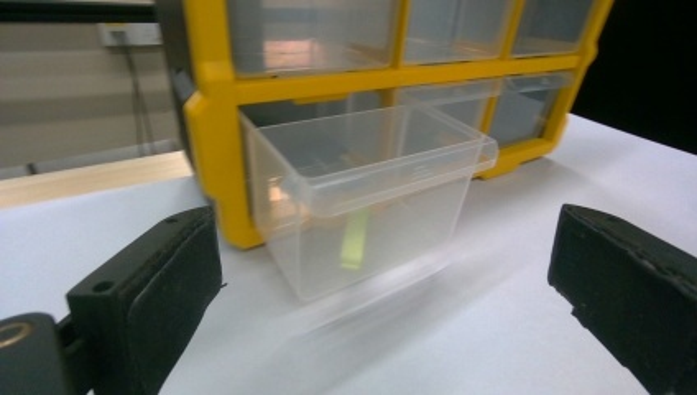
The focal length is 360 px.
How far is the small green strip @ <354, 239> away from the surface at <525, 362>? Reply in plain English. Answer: The estimated distance from the surface at <525, 362> to the small green strip @ <354, 239> is 0.122 meters.
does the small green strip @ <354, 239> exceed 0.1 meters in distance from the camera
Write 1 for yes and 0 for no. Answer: 1
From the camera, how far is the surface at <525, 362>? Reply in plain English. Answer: The estimated depth of the surface at <525, 362> from the camera is 0.202 meters.
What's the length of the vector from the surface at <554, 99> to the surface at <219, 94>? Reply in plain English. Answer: The surface at <554, 99> and the surface at <219, 94> are 0.368 meters apart.
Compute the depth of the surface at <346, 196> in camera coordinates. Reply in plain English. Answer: The distance from the camera to the surface at <346, 196> comes out to 0.153 meters.
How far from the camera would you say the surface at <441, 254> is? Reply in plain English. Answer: In camera coordinates, the surface at <441, 254> has a depth of 0.272 meters.
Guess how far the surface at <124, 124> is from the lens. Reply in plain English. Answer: The distance between the lens and the surface at <124, 124> is 1.217 meters.
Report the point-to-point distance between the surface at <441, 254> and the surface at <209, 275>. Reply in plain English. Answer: The estimated distance from the surface at <209, 275> to the surface at <441, 254> is 0.215 meters.
